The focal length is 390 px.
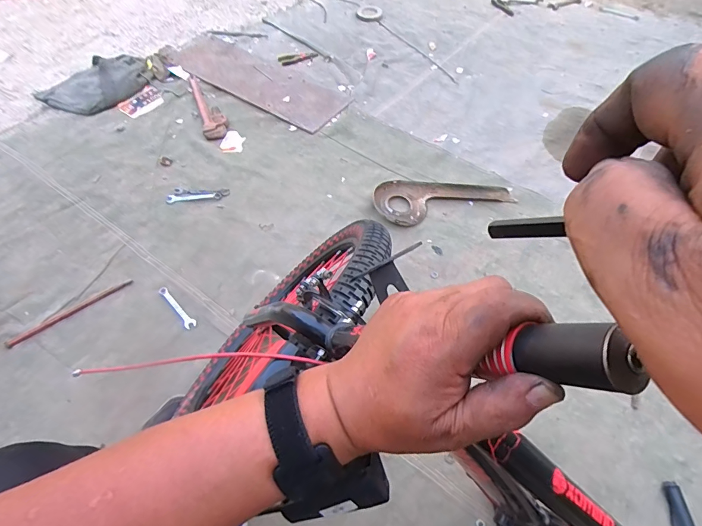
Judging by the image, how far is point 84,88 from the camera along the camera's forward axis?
4.293ft

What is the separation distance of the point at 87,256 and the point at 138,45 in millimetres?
853

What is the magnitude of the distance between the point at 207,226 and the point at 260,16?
1039 millimetres

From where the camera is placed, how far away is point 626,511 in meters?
0.744

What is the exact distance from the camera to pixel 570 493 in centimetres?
38.1

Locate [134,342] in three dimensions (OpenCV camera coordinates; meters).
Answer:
(-0.499, 0.183, 0.907)

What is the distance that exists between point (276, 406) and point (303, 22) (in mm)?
1754

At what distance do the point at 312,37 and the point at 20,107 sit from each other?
1029 mm

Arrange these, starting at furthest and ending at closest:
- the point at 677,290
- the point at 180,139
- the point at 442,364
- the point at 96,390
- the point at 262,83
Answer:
the point at 262,83, the point at 180,139, the point at 96,390, the point at 442,364, the point at 677,290

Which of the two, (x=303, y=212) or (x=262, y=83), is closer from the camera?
(x=303, y=212)

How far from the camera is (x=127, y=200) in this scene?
1.128m

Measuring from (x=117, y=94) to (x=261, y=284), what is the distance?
0.856 metres

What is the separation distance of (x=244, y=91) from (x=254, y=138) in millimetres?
204

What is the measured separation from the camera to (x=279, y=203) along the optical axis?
1143 mm

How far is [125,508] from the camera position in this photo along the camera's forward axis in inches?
8.12

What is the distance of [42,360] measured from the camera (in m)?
0.870

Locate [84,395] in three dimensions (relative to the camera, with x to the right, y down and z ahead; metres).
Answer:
(-0.573, 0.286, 0.846)

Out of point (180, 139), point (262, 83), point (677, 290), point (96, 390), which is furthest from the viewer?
point (262, 83)

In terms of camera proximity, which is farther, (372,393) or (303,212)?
(303,212)

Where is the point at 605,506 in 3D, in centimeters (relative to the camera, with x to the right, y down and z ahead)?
(48.3, 46.3, 74.7)

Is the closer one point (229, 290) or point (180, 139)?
point (229, 290)

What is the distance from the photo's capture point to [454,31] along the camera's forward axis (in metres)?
1.712

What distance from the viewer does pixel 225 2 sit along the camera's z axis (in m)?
1.628
